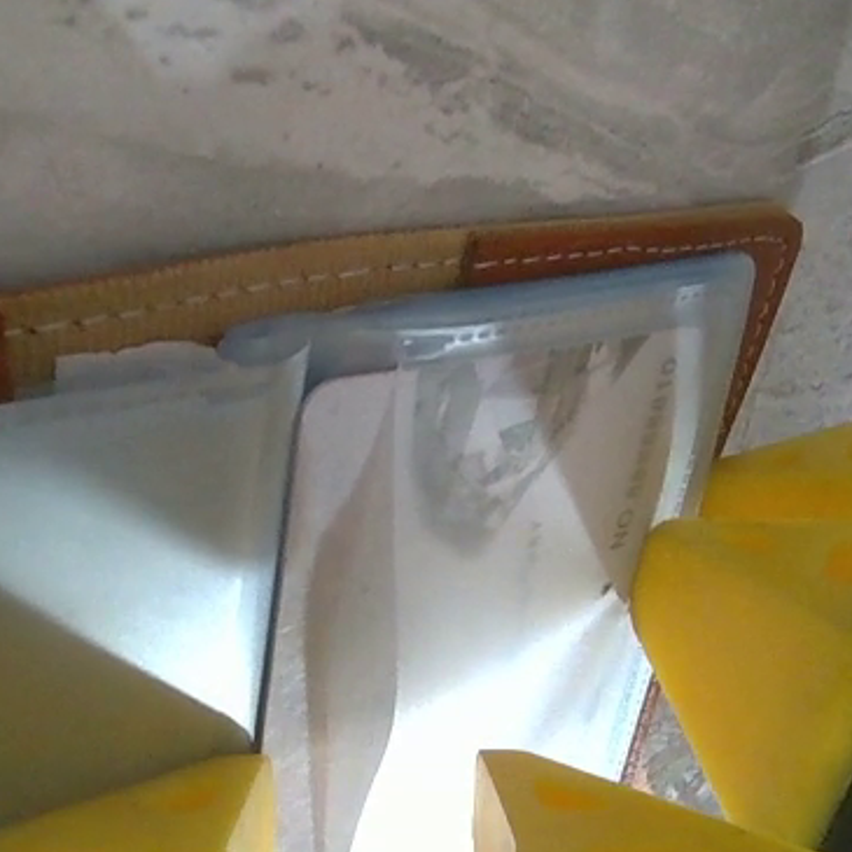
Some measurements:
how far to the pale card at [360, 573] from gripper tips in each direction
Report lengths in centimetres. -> Left by 0.1 centimeters; up by 2.6 centimeters; forward by 0.3 centimeters.
